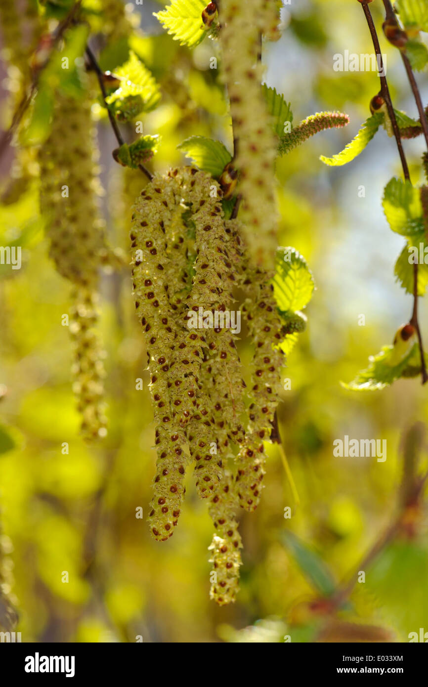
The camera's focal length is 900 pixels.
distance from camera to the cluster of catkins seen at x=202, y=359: 12 centimeters
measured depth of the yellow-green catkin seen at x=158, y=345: 12 centimeters
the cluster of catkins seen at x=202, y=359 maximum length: 6 centimeters
